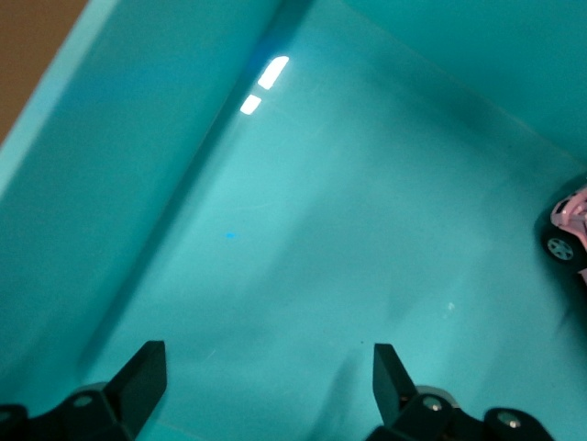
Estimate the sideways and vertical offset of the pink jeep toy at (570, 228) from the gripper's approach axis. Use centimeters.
Right by 15.1 cm, up by 5.4 cm.
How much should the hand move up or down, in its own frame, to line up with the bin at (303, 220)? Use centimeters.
Up by 5.8 cm.
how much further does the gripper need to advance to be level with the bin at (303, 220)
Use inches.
1.0 in.
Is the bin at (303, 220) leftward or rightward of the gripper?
Right.
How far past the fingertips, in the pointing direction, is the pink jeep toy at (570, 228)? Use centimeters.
2.0 cm.
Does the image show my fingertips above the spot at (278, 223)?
No.
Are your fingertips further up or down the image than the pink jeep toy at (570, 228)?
Down.
